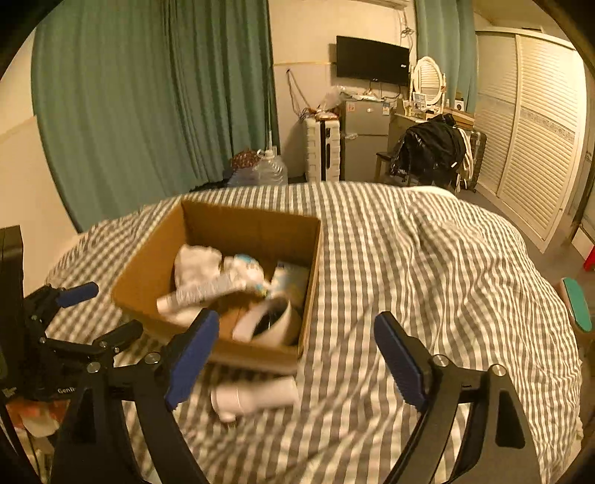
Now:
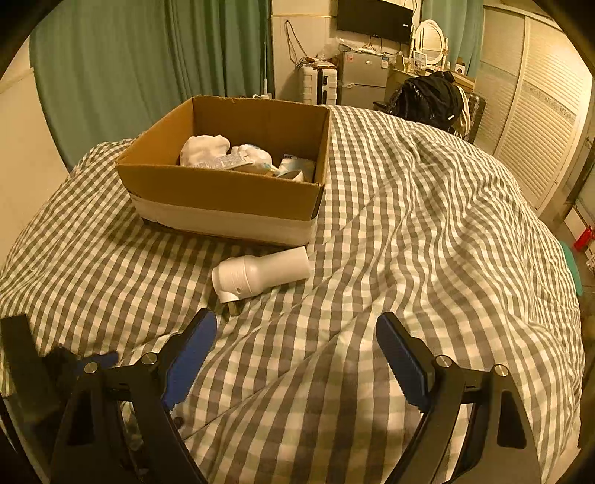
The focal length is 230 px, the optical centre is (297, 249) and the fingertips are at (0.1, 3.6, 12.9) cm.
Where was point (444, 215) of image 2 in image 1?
[437, 326]
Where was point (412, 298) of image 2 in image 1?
[385, 424]
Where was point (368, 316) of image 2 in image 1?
[337, 447]
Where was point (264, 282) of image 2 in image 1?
[256, 406]
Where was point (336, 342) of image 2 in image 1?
[306, 467]
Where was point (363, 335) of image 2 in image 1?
[330, 461]
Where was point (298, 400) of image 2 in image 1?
out of view
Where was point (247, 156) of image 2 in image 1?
[237, 278]
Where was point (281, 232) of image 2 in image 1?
[270, 368]
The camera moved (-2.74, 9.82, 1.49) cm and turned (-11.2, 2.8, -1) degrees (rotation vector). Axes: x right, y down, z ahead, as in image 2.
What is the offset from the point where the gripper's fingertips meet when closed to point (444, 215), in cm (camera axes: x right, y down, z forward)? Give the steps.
Match in image 1: (437, 326)
Lens distortion: too large to triangulate
Depth by eye ≈ 26.0 cm
Right of the camera ≈ 19.7 cm
Down from the camera ≈ -4.5 cm
From the fingertips = (right, down, depth) - fingertips = (19.7, -4.5, 26.0) - (0.1, 3.6, 12.9) = (19.6, -8.1, 13.1) cm
Between the fingers? no
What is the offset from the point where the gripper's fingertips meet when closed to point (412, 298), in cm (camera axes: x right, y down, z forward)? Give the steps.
Match in image 1: (385, 424)
Lens distortion: too large to triangulate
Depth by eye ≈ 18.7 cm
Right of the camera ≈ 10.4 cm
Down from the camera ≈ 4.5 cm
From the fingertips = (right, down, depth) - fingertips = (10.4, 4.5, 18.7) - (0.1, 3.6, 12.9) = (10.3, 0.9, 5.8) cm
Between the fingers? no
